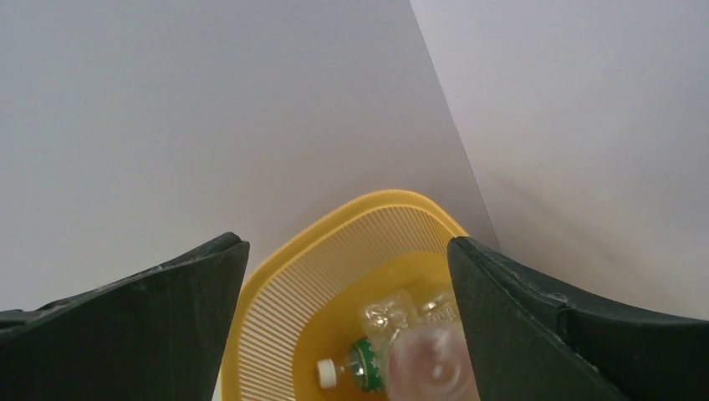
The tall yellow-orange perforated plastic bin at [334, 229]: nearer than 200 mm to the end effector's fingertips?
1: Yes
2: No
2

